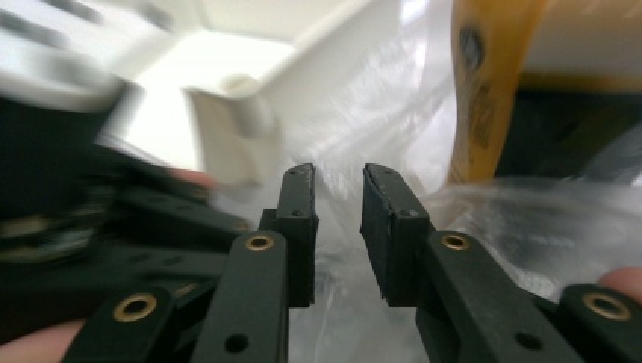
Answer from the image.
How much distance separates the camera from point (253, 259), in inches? 2.6 inches
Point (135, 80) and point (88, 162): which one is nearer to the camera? point (88, 162)
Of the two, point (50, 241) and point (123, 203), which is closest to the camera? point (50, 241)
